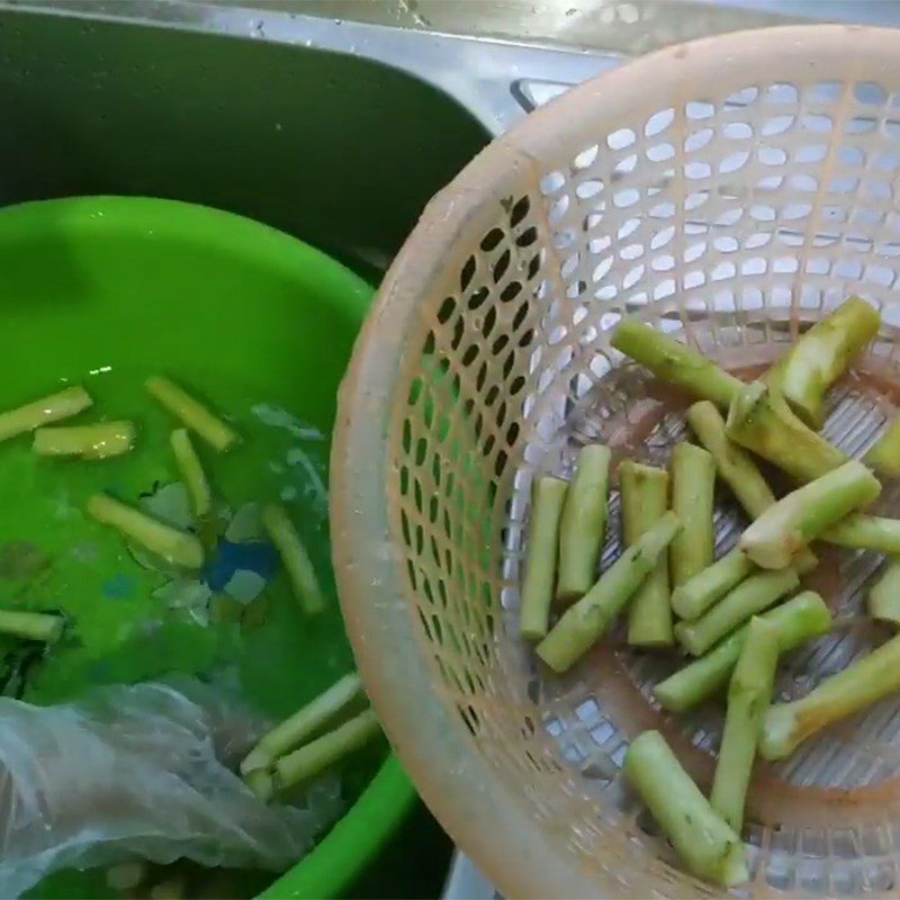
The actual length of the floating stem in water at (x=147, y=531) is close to 5.2 cm.
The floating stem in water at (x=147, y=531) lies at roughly 72.5 cm from the camera.
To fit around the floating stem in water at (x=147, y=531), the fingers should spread 1.2 cm.
